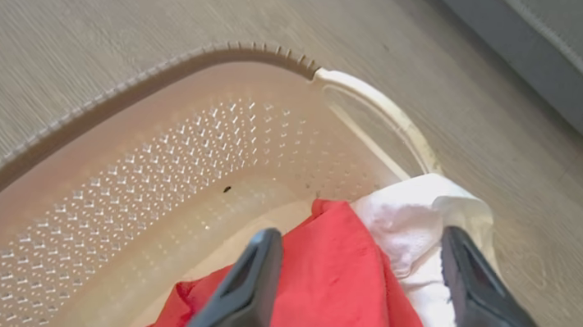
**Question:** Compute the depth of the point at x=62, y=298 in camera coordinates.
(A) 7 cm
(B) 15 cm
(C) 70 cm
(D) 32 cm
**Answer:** D

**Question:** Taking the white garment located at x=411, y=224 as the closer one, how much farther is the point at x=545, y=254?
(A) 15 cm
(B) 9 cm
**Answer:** A

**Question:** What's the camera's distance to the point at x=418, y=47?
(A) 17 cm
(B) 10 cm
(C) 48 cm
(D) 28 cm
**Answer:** C

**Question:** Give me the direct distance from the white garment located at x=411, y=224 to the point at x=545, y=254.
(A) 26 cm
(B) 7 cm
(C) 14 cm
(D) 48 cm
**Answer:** A

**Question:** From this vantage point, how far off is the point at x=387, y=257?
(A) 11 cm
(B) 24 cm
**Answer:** B

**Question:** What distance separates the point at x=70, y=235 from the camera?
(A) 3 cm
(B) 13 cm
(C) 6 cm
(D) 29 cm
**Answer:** D

